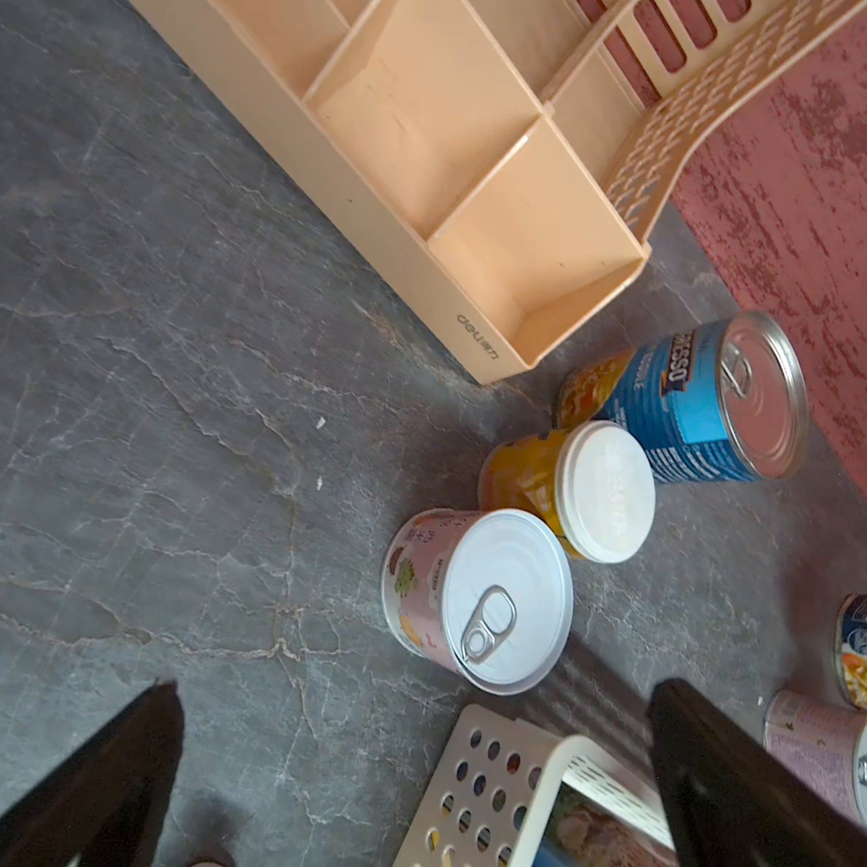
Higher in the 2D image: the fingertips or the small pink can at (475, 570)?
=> In the 2D image, the small pink can at (475, 570) appears higher than the fingertips.
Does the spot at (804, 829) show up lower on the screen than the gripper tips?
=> Yes.
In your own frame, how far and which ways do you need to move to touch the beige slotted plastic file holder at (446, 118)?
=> 1.6 centimetres to the right, 10.8 centimetres up and 22.3 centimetres forward from the fingertips.
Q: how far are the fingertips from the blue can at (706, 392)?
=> The fingertips are 21.6 centimetres from the blue can at (706, 392).
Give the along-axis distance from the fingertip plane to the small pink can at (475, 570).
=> 10.3 centimetres ahead.
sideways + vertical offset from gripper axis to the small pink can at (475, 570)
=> Aligning the claw with the small pink can at (475, 570) in the gripper's frame takes 2.7 centimetres to the right and 6.1 centimetres down.
